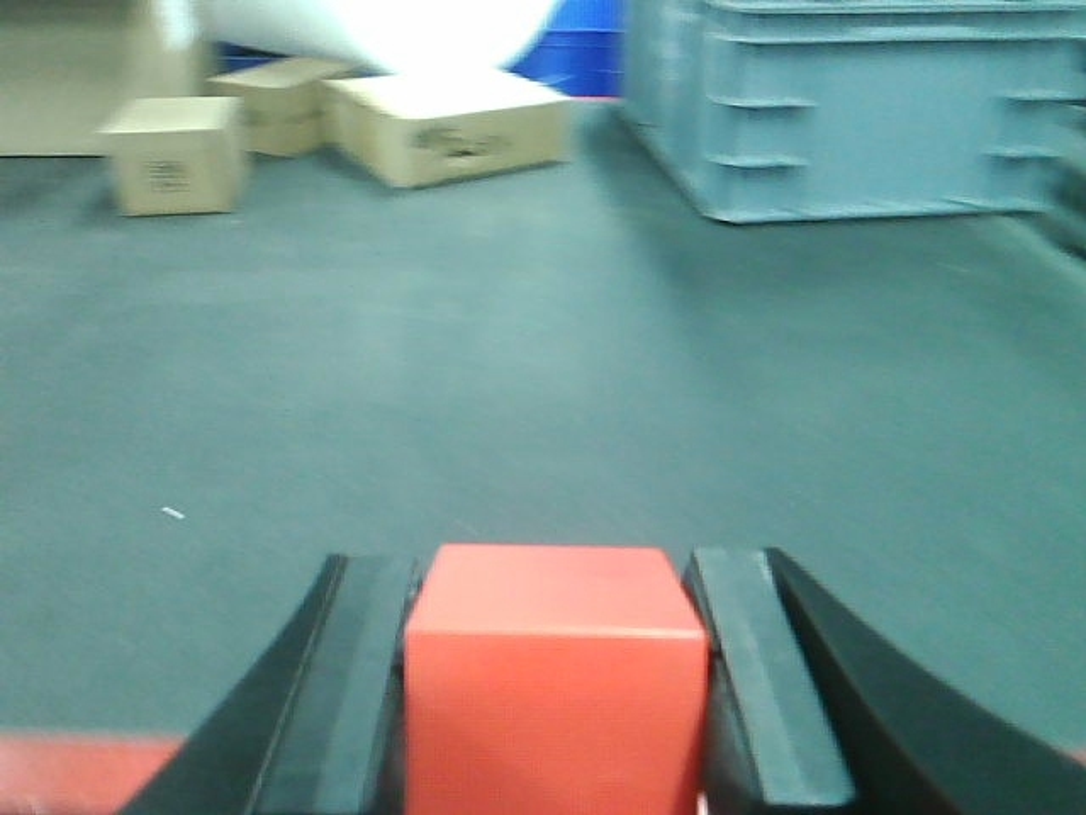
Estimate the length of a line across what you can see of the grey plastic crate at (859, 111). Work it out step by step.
Physical span ≈ 52.8 cm
Endpoints: (625, 111), (1064, 111)
Span in the image = 1064 − 625 = 439 px
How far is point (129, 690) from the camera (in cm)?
41.2
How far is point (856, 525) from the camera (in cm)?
52.0
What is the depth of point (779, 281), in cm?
82.0
